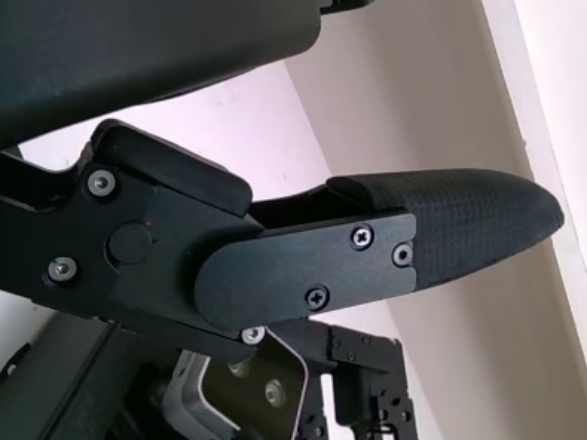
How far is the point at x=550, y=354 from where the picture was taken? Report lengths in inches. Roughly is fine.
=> 25 inches
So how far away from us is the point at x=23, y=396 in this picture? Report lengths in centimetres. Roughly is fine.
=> 19 centimetres
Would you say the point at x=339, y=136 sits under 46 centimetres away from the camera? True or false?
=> false
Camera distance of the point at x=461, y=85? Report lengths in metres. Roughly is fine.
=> 0.51 metres
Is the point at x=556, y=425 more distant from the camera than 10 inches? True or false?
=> true
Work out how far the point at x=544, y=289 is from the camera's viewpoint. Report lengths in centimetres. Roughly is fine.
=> 59 centimetres
